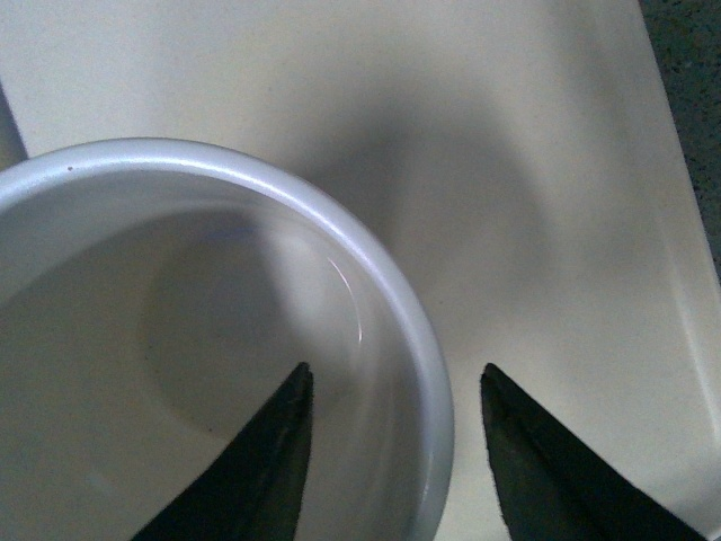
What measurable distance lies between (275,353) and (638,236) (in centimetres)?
13.8

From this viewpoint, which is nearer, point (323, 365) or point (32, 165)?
point (32, 165)

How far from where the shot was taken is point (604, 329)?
0.17 m

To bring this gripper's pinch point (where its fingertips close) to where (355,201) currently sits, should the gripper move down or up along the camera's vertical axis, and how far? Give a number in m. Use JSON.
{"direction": "up", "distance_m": 0.048}

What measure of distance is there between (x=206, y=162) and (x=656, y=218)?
0.539ft

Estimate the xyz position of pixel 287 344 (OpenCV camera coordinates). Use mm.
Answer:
(-25, 23, 153)

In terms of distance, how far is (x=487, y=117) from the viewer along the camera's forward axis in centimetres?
15.8

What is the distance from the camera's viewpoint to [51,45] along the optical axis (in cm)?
14.4

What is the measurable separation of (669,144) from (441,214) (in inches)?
3.51

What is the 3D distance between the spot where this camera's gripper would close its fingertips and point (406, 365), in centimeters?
2.6

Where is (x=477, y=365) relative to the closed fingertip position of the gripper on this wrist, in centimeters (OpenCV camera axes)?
(3.4, 1.0, 6.0)

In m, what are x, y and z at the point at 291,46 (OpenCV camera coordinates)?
(-0.024, -0.078, 0.151)

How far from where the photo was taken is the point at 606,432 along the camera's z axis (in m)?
0.17

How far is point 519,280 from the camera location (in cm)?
16.1

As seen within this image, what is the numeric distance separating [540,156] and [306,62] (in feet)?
0.29

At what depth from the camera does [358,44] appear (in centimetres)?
15.3

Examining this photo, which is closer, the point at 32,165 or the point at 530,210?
the point at 32,165

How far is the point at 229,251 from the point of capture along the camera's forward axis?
15.0cm

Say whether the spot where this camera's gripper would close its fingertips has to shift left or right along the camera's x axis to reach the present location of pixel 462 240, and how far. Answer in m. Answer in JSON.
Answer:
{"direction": "right", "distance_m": 0.028}

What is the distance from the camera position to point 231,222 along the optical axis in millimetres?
146

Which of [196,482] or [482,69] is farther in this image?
[482,69]

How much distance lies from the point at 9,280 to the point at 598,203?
0.576ft

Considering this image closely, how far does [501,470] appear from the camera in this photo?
0.286 feet

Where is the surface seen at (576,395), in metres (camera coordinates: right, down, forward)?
(0.079, 0.044, 0.164)

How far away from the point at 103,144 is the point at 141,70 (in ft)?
0.32
